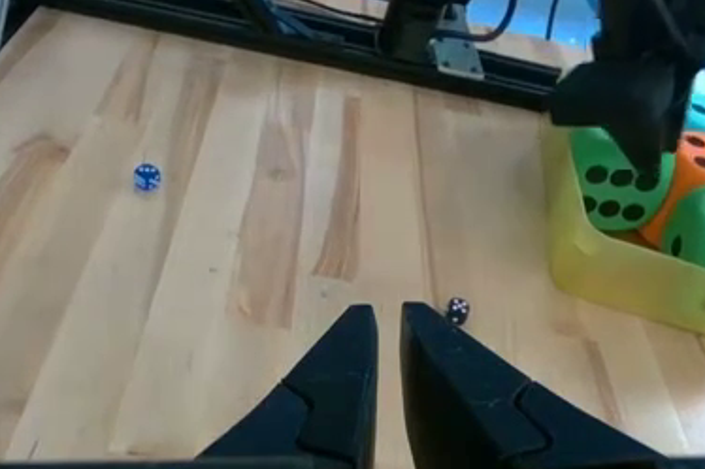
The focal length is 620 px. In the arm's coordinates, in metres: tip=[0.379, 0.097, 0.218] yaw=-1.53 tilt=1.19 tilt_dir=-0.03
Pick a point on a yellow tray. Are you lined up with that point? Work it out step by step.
Yellow tray: pixel (643, 275)
Where the gripper would land if lowered vertically: below the image
Offset right in the image ≈ 0.250 m
Offset up in the image ≈ 0.243 m
Image right, in the arm's axes = (cos(yaw), sin(yaw)) = (cos(-1.53), sin(-1.53)) = (0.041, -0.999)
Image up, in the arm's axes = (-sin(yaw), cos(yaw)) = (0.999, 0.041)
Move = offset right * image right + offset up * image up = 0.250 * (0.041, -0.999) + 0.243 * (0.999, 0.041) = (0.253, -0.240) m
Goal = tip + move = (0.379, 0.097) + (0.253, -0.240) = (0.632, -0.143) m
Length of the move = sqrt(0.253^2 + (-0.240)^2) = 0.349 m
Lined up (within 0.02 m)? 0.349 >= 0.02, so no
